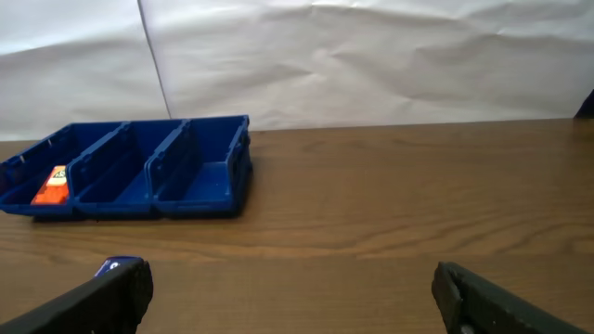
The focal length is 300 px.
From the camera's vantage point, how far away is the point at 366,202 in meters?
0.396

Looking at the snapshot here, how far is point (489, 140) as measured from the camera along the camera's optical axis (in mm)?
525

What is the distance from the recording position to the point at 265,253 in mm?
328

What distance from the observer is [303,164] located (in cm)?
48.8

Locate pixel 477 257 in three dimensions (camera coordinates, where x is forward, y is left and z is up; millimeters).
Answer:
(307, -185, -89)

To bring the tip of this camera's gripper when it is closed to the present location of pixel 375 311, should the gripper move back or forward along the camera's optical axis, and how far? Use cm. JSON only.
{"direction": "forward", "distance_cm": 16.3}

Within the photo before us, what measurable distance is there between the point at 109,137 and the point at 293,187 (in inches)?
10.54

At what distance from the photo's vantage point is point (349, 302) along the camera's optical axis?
27.1cm

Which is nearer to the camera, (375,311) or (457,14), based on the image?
(375,311)

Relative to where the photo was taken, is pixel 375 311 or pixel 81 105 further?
pixel 81 105

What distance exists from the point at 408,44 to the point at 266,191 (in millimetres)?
352

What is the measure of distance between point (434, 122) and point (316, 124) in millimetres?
233

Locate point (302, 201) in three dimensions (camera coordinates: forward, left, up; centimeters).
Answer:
(40.6, -0.9, -4.2)

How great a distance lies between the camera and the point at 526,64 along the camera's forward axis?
0.533 metres

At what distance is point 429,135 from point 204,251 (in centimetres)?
43.4

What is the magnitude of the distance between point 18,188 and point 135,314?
432mm

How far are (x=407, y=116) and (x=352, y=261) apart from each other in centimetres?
37.5

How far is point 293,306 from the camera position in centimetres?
27.1

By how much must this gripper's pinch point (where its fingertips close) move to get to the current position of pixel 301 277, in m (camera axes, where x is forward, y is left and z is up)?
(0.199, -0.005, -0.076)

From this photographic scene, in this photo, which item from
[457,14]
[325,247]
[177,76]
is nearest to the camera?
[325,247]

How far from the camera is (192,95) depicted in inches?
22.52

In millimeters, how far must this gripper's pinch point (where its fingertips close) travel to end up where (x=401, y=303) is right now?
212

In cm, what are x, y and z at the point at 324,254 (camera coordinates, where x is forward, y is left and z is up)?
(32.2, -3.1, -9.0)

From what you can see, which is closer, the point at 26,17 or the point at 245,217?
the point at 245,217

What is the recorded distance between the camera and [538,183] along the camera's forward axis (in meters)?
0.411

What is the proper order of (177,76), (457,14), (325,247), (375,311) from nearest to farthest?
(375,311) → (325,247) → (457,14) → (177,76)

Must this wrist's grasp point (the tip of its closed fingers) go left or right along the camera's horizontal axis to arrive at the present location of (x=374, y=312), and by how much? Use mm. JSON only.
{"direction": "right", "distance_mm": 68}
